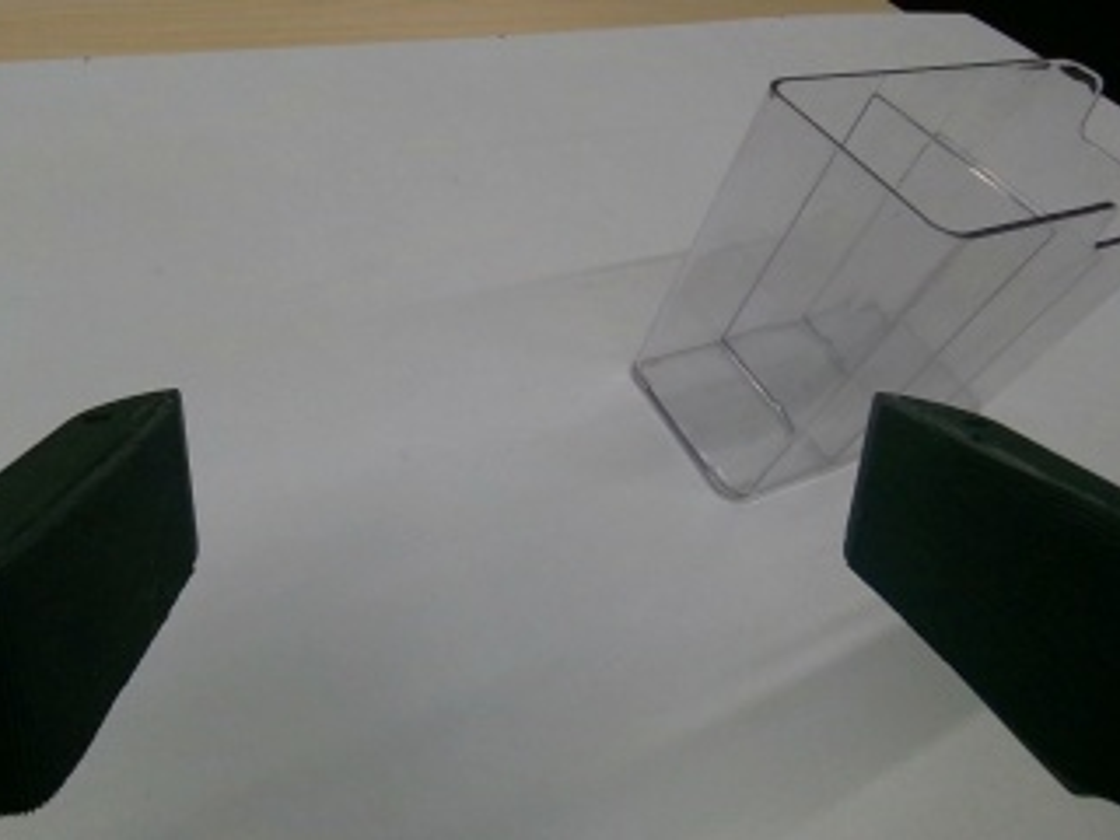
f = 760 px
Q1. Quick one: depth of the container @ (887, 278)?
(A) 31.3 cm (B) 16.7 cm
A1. B

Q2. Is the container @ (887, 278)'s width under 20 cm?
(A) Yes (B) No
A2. A

